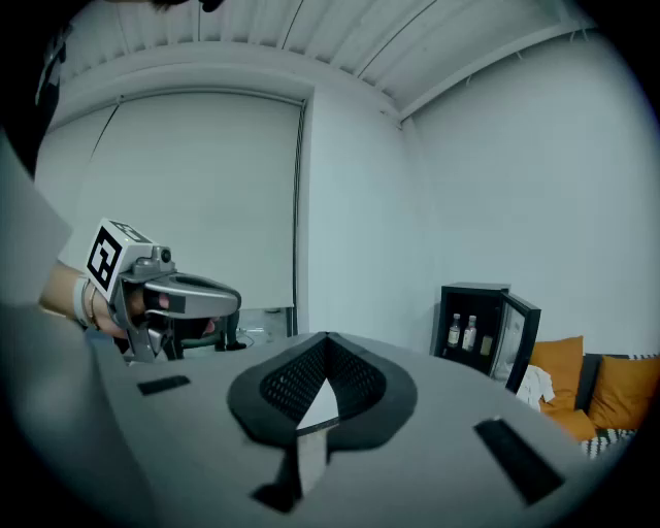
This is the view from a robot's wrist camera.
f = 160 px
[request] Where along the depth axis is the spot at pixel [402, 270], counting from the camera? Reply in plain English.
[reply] 1147 mm.
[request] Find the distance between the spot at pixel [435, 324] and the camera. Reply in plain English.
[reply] Close to 1086 mm.
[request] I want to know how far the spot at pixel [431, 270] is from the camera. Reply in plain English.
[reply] It's roughly 1136 mm from the lens.
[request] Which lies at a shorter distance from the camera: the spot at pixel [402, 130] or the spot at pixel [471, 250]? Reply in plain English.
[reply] The nearer one is the spot at pixel [471, 250].
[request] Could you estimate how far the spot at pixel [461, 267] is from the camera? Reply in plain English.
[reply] Roughly 970 mm from the viewpoint.
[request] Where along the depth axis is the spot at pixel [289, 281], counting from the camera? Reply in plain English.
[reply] The depth is 954 mm.
